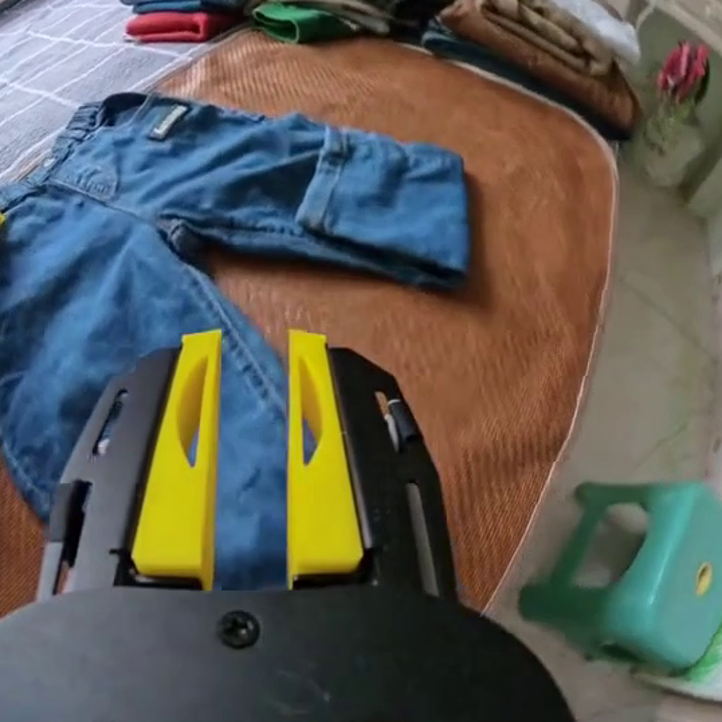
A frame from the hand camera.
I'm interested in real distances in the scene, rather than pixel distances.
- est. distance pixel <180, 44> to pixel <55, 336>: 63 centimeters
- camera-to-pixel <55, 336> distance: 25 centimeters
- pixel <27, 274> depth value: 27 centimeters
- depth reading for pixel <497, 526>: 27 centimeters
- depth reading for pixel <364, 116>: 44 centimeters
